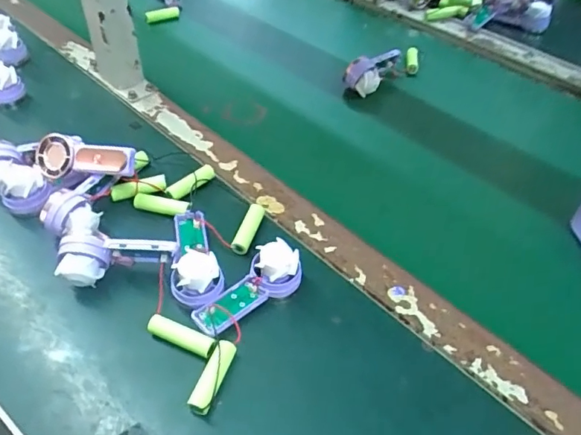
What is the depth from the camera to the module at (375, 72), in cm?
62.2
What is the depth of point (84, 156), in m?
0.433
